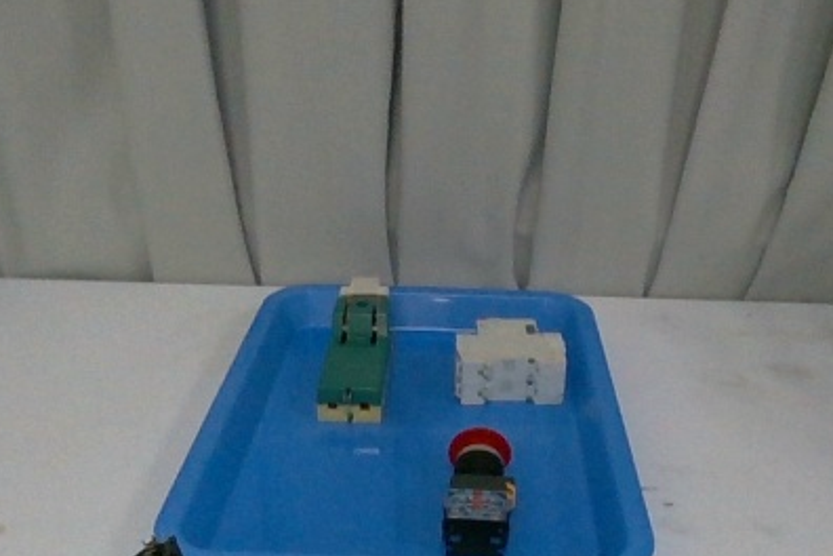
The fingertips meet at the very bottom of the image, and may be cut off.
Does the TCP fall short of the blue tray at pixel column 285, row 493 after 20 cm along its heading? (Y/N) Y
In the left-right direction, how far is the blue tray from the fingers? I need it in centimetres. That's 10.1 cm left.
